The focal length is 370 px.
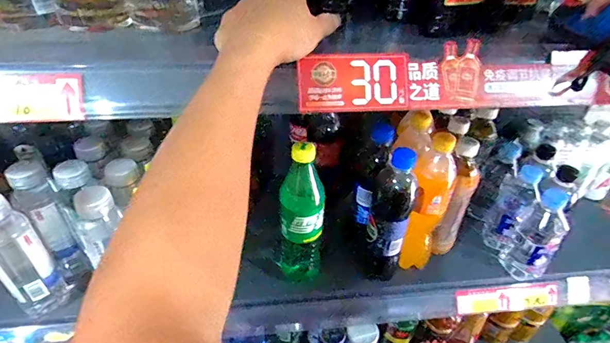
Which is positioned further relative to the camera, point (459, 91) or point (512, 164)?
point (512, 164)

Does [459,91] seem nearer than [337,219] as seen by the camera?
Yes

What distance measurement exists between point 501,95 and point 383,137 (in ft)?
0.671

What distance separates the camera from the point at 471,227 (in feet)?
2.288

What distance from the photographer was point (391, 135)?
0.544m

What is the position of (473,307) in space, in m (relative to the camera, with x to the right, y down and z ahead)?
(0.272, 0.220, 0.593)

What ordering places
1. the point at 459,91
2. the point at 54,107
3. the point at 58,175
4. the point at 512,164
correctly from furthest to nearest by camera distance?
the point at 512,164
the point at 58,175
the point at 459,91
the point at 54,107

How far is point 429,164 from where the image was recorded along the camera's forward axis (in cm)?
55.6

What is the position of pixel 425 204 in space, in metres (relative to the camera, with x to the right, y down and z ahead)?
(0.172, 0.048, 0.526)

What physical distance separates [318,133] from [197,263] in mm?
449

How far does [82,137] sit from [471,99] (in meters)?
0.514

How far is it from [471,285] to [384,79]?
42.2 centimetres

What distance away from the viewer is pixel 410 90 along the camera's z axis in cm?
34.3

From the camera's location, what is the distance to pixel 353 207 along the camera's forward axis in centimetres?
60.7

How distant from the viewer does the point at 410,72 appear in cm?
34.3

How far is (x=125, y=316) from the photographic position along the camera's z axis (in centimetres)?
17.4

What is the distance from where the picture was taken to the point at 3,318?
0.548m

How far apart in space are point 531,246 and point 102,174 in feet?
2.178

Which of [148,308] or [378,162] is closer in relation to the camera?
[148,308]

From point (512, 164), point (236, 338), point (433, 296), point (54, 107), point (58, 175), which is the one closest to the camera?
point (54, 107)

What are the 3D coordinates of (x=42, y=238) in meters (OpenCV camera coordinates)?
(-0.364, 0.093, 0.510)

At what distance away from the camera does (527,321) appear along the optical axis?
82.4 centimetres
